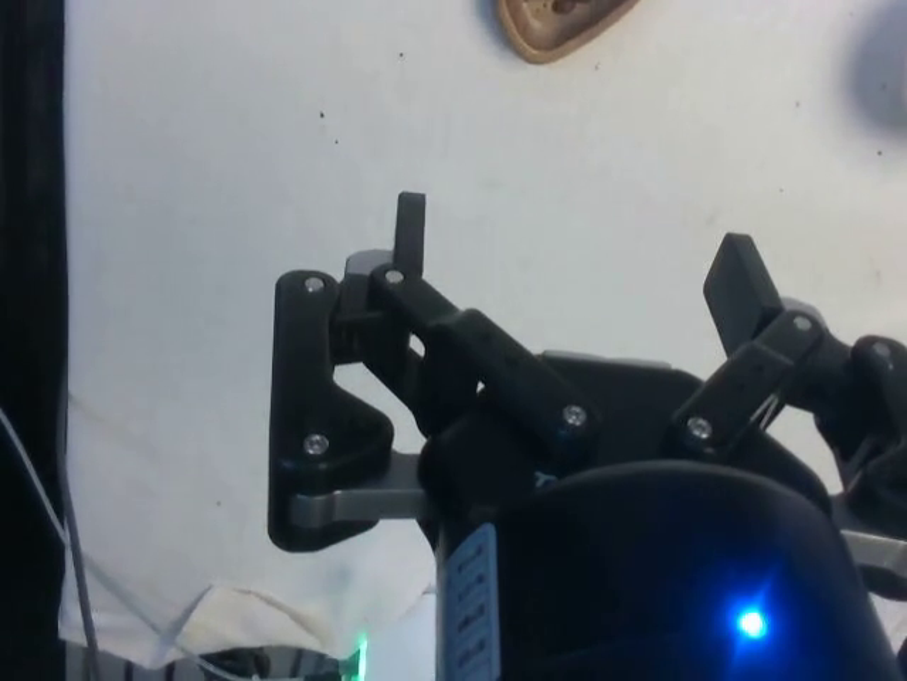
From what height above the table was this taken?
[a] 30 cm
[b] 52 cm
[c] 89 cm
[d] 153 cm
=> b
